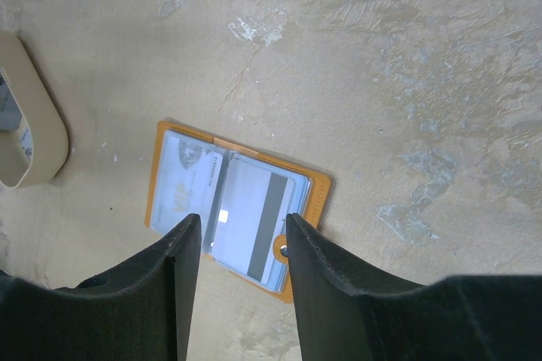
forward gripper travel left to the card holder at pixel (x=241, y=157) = 0.089 m.
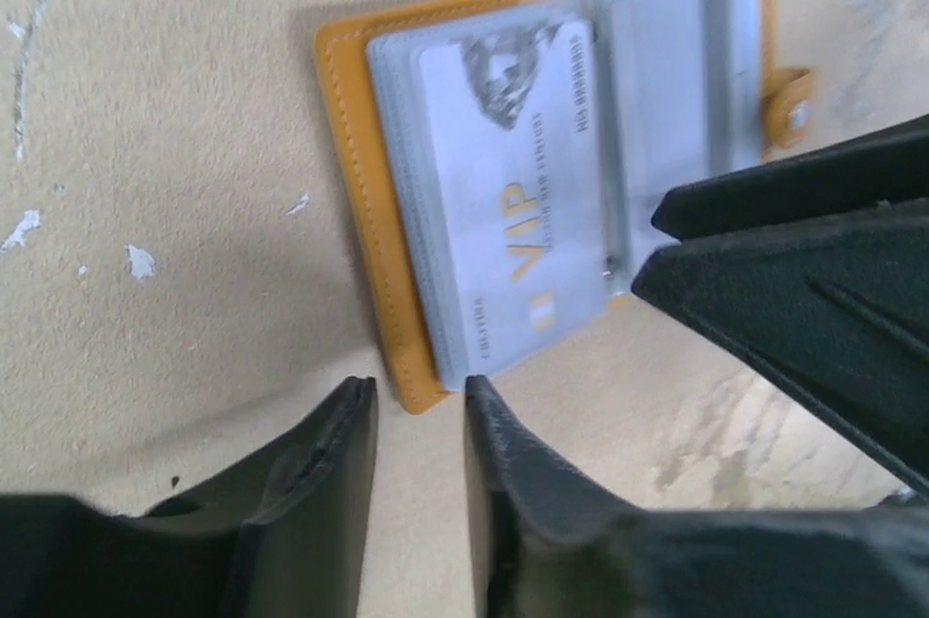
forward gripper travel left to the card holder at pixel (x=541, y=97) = 0.059 m.
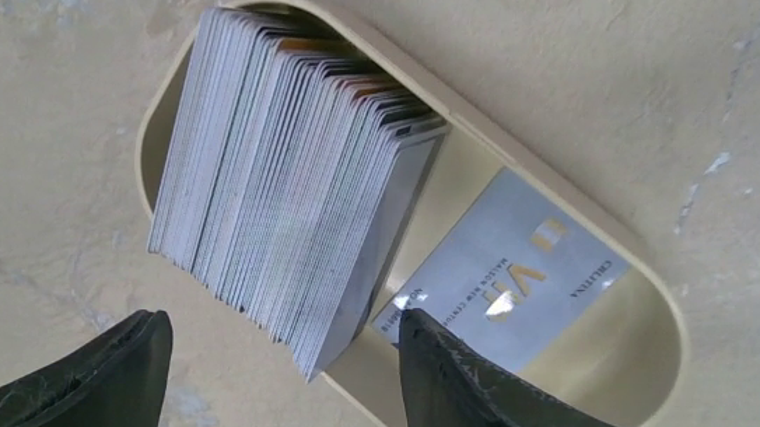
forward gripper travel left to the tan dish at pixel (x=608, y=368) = 0.026 m.
